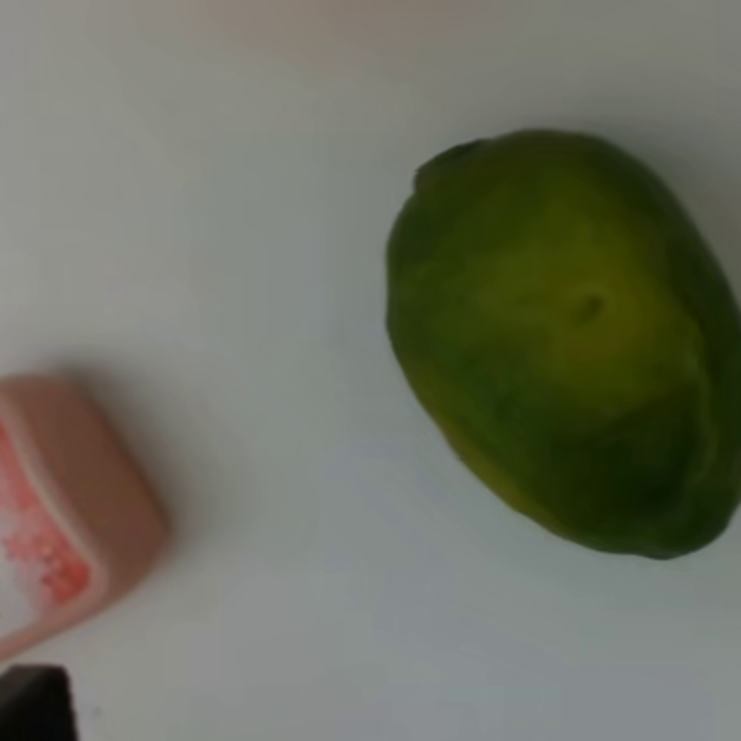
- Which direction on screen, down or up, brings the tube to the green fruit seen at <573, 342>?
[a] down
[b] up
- [b]
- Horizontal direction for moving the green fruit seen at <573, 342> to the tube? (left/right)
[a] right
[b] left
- [b]
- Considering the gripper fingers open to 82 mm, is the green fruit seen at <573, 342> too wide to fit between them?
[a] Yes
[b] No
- [b]
